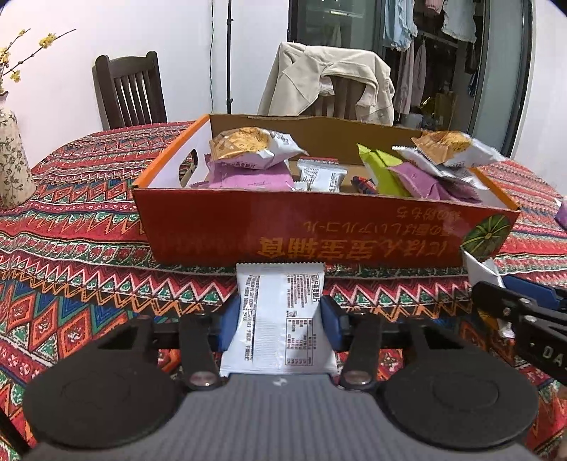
i need the depth for the spot at <406, 254>
No need to be exact. Spell it out. Nineteen centimetres.
In terms of distance to the camera, which is greater: the spot at <317, 192> or the spot at <233, 111>? The spot at <233, 111>.
what depth is the spot at <342, 100> at
No need to be exact. Spell it out. One hundred two centimetres.
Tell me the distance from the viewpoint to the spot at <231, 173>. No need to be exact. Spell it out. Twenty centimetres.
Compute the depth of the spot at <281, 421> in camera coordinates. No need to be exact. Spell it out. Five centimetres.
